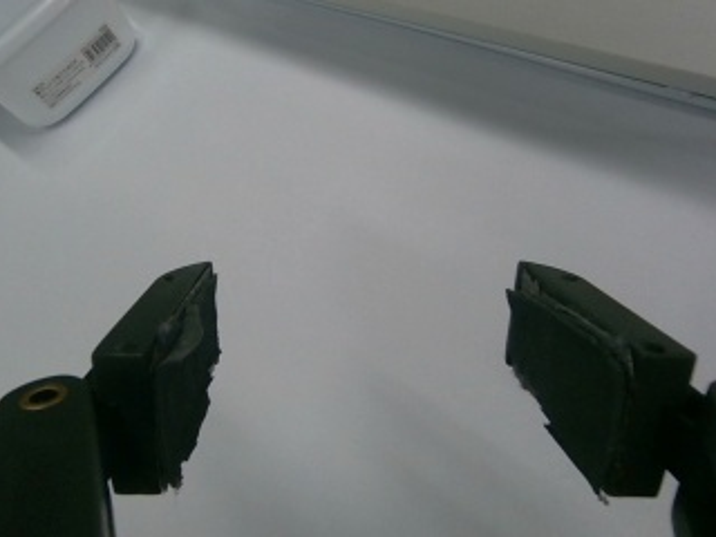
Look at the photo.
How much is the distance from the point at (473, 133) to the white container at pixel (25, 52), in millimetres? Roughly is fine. 274
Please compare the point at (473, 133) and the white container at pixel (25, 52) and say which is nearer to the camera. point at (473, 133)
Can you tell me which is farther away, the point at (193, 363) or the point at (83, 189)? point at (83, 189)
